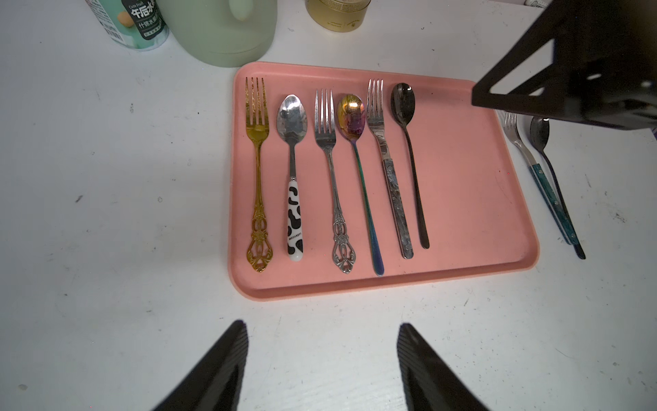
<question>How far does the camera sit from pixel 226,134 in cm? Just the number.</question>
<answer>27.2</answer>
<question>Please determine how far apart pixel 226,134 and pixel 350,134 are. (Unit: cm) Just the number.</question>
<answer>15.1</answer>
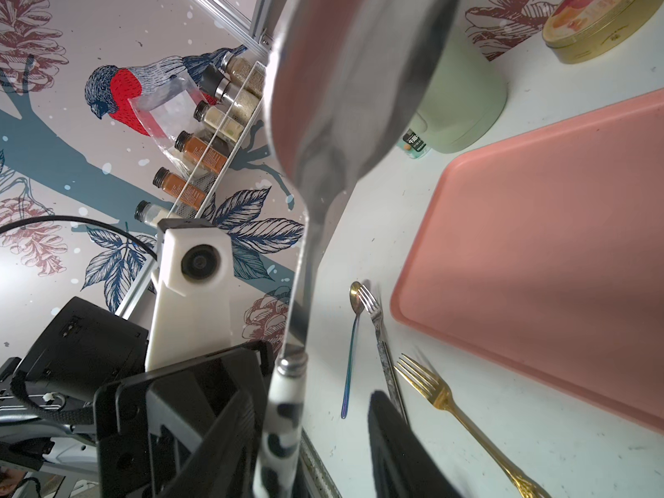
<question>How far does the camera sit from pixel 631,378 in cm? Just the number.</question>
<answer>21.9</answer>
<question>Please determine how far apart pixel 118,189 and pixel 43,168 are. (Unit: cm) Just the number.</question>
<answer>13.0</answer>
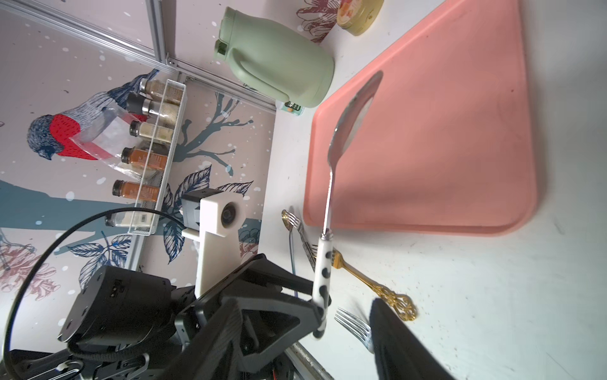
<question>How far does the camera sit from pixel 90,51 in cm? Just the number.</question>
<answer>60.4</answer>
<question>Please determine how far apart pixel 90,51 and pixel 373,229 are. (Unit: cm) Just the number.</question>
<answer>87.3</answer>
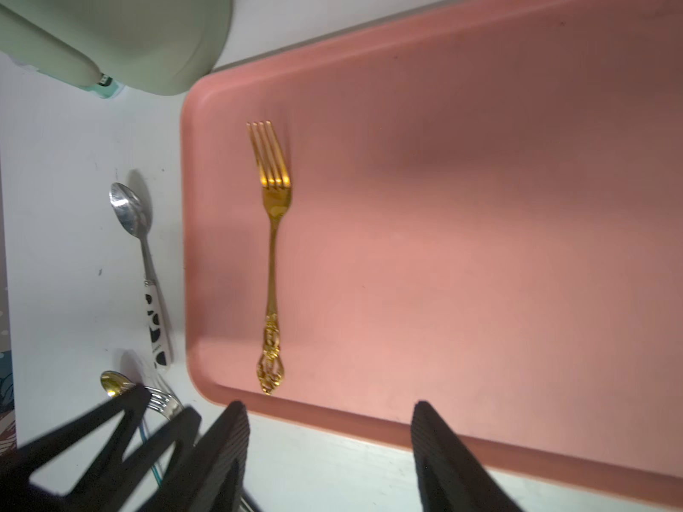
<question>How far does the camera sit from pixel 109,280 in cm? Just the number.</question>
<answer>30.7</answer>
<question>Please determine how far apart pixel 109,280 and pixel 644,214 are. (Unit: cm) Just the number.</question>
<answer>45.0</answer>
